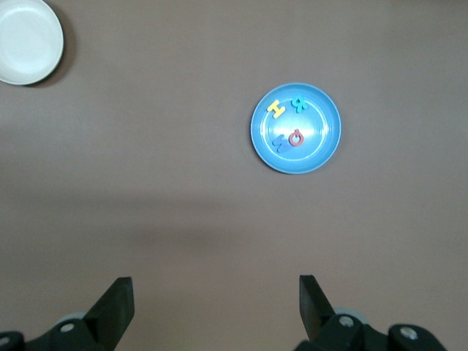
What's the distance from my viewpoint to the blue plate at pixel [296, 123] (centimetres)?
63.4 centimetres
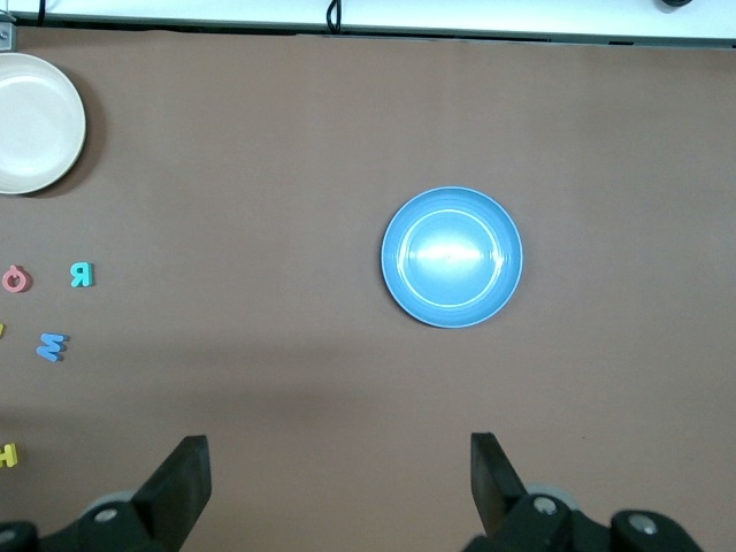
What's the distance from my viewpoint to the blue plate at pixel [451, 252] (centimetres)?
63.6 centimetres
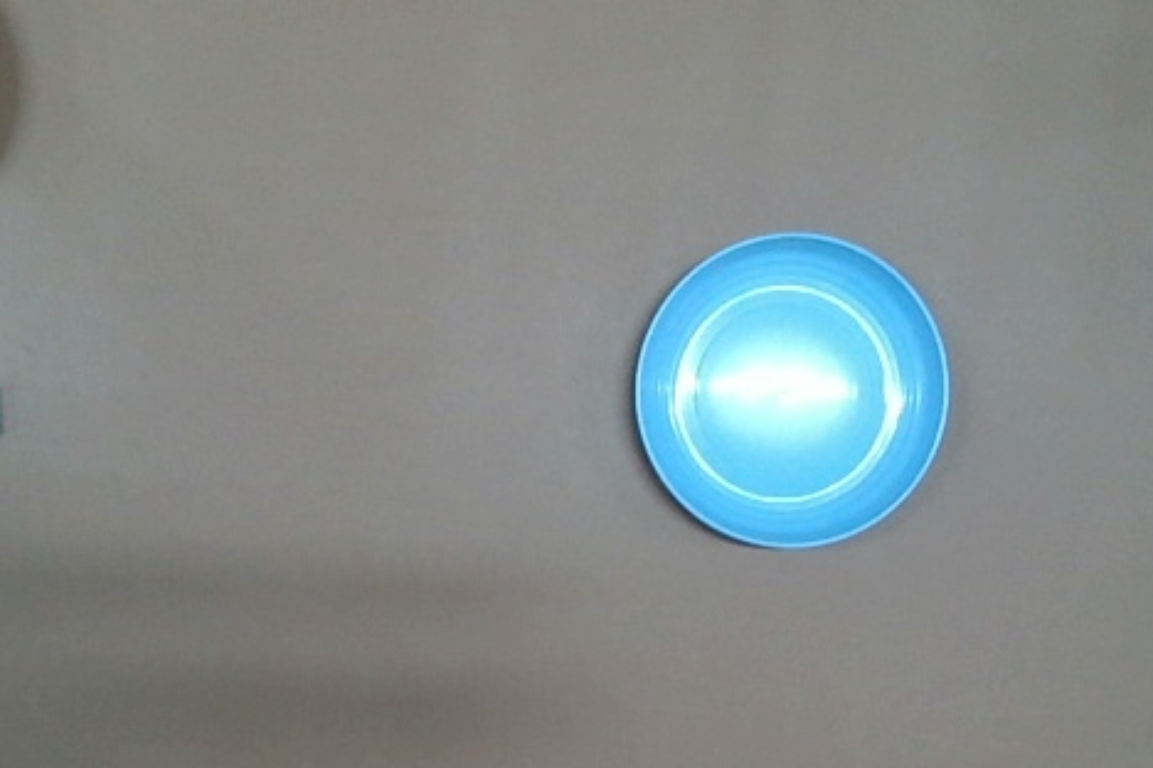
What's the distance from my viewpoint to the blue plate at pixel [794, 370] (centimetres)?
61.4 centimetres
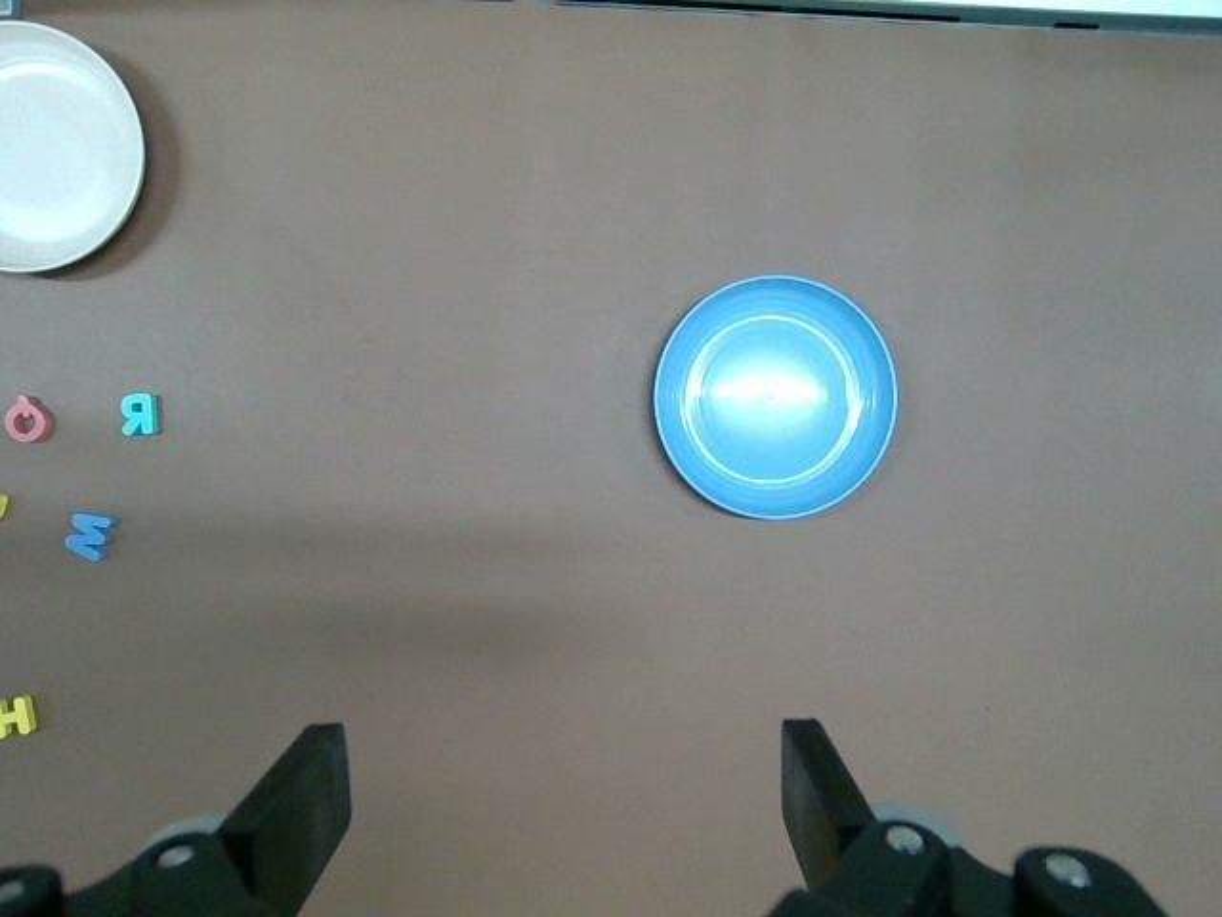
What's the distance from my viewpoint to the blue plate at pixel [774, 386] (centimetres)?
61.4 centimetres
